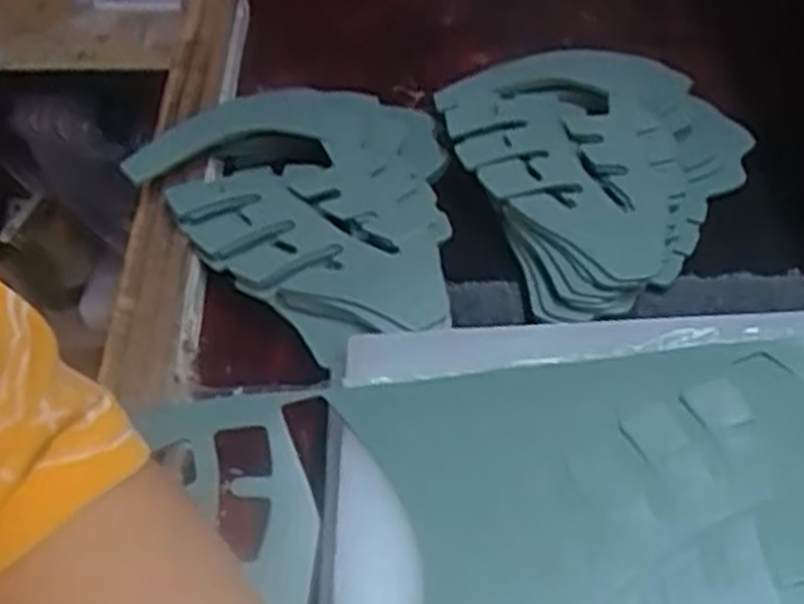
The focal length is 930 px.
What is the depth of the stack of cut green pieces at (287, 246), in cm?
49.3
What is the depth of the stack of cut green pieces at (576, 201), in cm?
50.6
